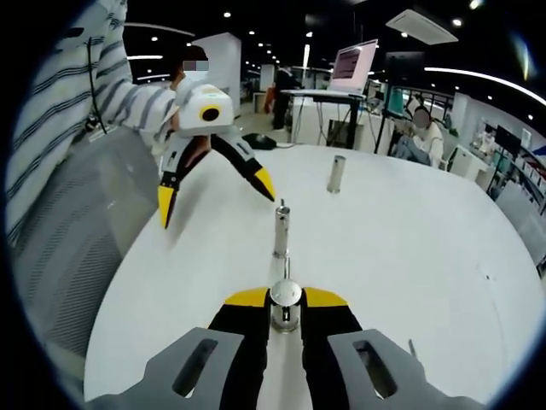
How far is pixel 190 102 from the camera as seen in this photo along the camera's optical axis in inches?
6.83

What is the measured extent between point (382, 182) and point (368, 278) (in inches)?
10.51

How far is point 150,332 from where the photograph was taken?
109 millimetres

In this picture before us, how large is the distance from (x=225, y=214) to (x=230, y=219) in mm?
15

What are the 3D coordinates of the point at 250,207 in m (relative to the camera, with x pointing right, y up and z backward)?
(-0.048, 0.003, -0.272)

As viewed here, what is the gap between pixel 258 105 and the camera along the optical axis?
14.974ft

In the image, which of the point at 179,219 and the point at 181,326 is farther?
the point at 179,219

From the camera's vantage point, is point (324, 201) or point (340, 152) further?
point (340, 152)

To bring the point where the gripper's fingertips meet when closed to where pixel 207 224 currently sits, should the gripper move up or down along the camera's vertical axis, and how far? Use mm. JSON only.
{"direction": "up", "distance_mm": 41}

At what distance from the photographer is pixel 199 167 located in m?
0.380

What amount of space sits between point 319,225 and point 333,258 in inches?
2.22

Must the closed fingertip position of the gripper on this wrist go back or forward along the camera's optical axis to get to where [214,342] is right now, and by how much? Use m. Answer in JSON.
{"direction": "back", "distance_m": 0.076}

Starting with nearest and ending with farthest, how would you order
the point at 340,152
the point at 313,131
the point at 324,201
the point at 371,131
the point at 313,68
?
the point at 324,201 < the point at 340,152 < the point at 313,131 < the point at 371,131 < the point at 313,68

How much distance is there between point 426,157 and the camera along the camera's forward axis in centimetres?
141.0

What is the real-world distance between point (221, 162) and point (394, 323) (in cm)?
43.6

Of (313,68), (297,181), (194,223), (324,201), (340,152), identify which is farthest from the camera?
(313,68)

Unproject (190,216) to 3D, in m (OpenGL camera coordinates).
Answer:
(-0.137, -0.011, -0.249)

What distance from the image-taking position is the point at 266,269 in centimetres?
18.8

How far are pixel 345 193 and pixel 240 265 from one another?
22.4cm

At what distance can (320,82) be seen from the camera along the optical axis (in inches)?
170.43

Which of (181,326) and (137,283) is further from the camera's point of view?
(137,283)

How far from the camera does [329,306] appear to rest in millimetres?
84

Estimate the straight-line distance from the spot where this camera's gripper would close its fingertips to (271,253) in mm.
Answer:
82

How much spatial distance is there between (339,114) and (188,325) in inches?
77.21

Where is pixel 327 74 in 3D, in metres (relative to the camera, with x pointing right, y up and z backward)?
(1.346, 3.990, -4.181)

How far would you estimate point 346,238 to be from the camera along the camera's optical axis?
0.227 meters

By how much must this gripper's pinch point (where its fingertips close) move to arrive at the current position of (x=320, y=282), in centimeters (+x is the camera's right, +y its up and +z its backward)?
(3.6, -1.5, -5.1)
